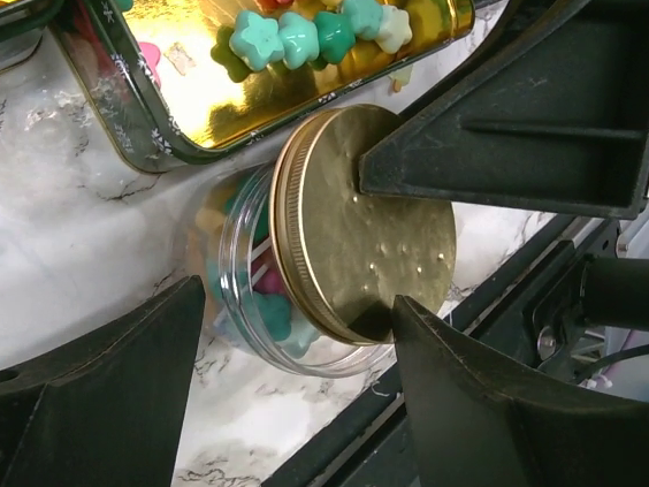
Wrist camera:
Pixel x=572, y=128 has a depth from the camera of 133 millimetres.
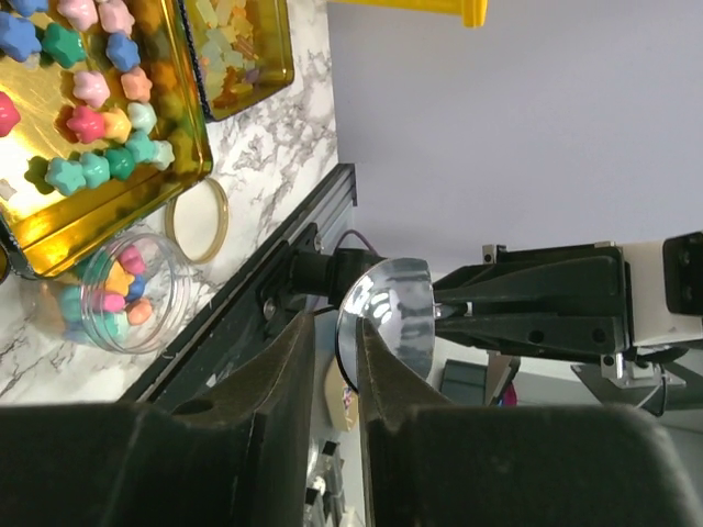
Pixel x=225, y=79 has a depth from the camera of 419 millimetres.
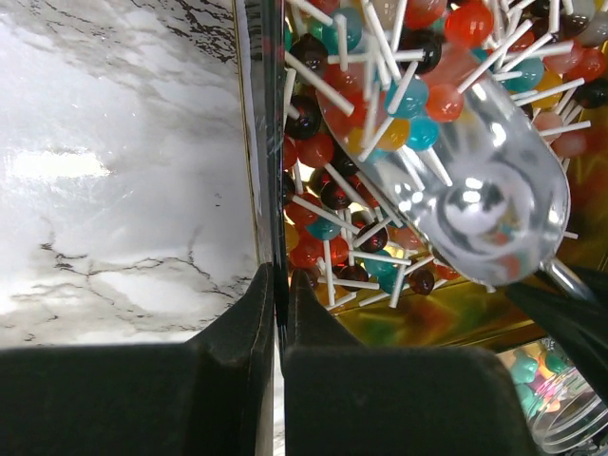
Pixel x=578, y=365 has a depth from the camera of 151 millimetres.
